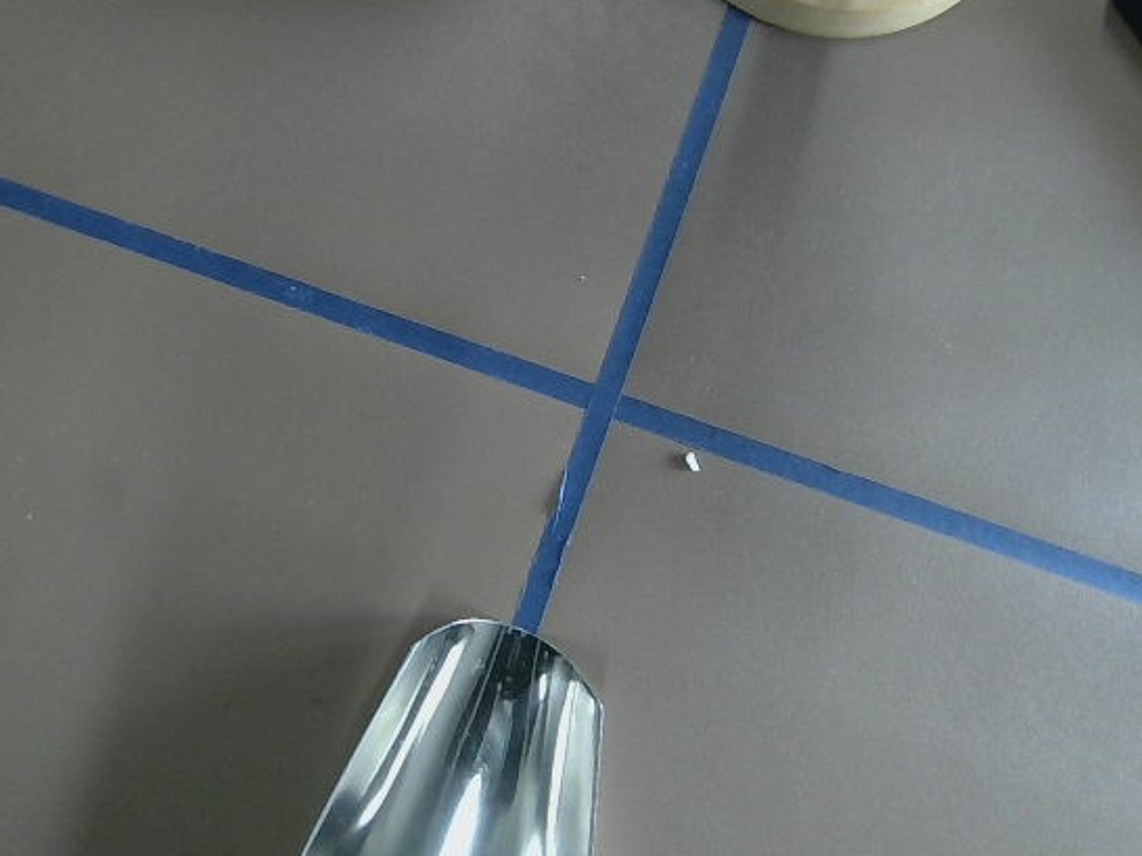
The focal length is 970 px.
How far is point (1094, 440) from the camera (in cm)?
36.1
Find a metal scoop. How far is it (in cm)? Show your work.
Pixel: (457, 823)
Opposite edges: (341, 775), (595, 800)
Span in the image = sqrt((595 - 341)**2 + (800 - 775)**2) = 255 px
Physical span ~ 8.9 cm
Depth = focal length * physical span / span in the image = 970 * 8.9 / 255 = 33.9 cm
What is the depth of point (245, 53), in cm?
36.5
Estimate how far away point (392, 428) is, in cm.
35.8
